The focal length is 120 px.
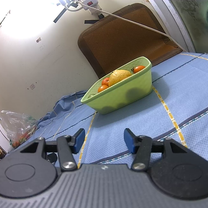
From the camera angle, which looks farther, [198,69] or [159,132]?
[198,69]

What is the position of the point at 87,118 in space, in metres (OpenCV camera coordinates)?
(-0.044, 0.038, 0.314)

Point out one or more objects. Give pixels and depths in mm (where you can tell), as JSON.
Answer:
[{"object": "white cable", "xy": [138, 24]}, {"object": "brown woven cushion", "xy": [122, 37], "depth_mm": 455}, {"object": "light green basket", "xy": [122, 97], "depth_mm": 235}, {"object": "large yellow citrus", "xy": [119, 76], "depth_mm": 265}, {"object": "clear plastic bag", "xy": [18, 126]}]

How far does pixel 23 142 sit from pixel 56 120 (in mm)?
300

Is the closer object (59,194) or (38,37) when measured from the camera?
(59,194)

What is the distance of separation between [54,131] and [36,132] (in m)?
0.271

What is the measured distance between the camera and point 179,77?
20.5 centimetres

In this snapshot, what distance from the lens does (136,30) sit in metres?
0.442

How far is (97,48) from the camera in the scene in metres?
0.481

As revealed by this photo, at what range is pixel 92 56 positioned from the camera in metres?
0.501

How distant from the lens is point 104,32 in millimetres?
446

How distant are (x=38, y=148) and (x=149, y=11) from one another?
62.7cm

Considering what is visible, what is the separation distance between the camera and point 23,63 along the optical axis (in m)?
0.539

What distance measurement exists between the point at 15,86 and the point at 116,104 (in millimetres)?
691

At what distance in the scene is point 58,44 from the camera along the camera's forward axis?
499 mm

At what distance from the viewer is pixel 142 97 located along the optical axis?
0.236m

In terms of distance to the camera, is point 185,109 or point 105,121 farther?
point 105,121

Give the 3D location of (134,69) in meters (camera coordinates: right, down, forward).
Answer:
(0.069, -0.076, 0.253)
